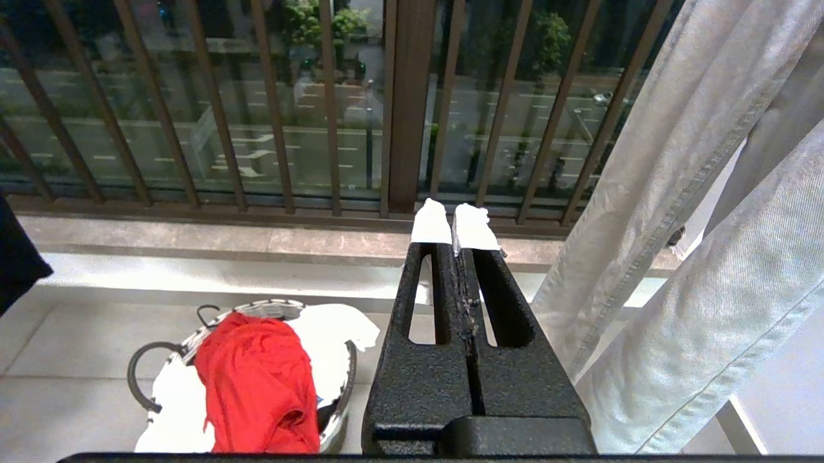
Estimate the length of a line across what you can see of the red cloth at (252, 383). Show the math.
Real size ≈ 19.5 cm
Edges: (206, 387), (312, 380)
Size in the image = sqrt((312 - 206)^2 + (387 - 380)^2) = 106 px
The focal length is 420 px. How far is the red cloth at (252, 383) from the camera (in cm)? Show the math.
Depth = focal length * real size / size in the image = 420 * 19.5 / 106 = 77.3 cm
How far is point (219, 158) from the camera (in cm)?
110.4
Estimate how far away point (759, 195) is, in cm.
30.0
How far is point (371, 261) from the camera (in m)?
1.20
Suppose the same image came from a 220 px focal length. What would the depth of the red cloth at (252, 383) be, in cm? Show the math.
Depth = focal length * real size / size in the image = 220 * 19.5 / 106 = 40.5 cm
